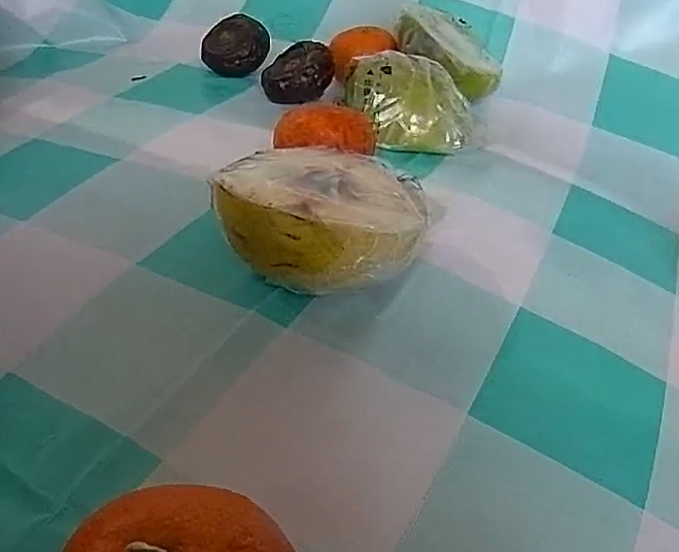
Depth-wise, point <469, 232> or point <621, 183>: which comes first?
point <469, 232>
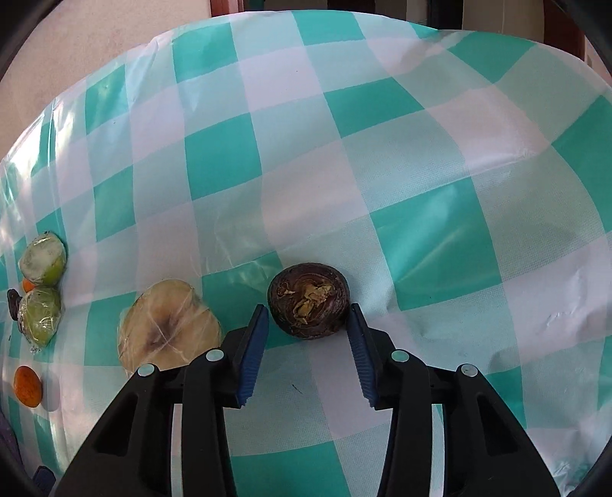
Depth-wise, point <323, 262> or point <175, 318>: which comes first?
point <175, 318>
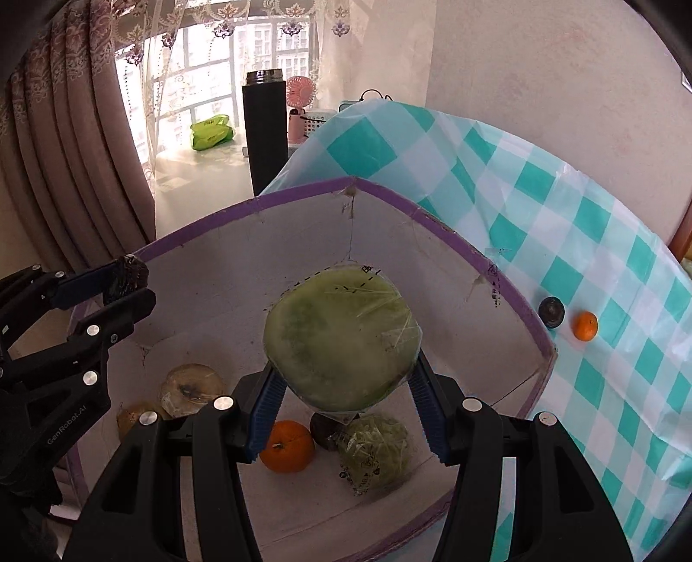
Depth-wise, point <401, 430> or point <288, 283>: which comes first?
point <401, 430>
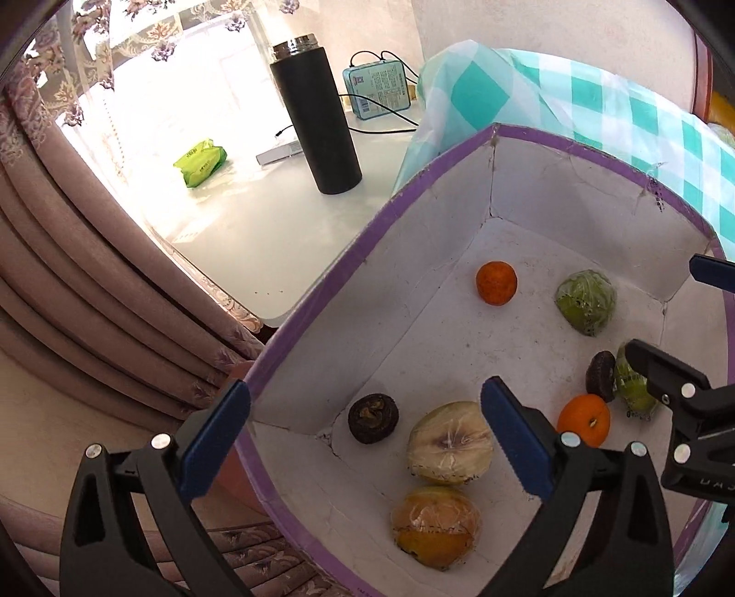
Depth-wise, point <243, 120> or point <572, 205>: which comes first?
point <572, 205>
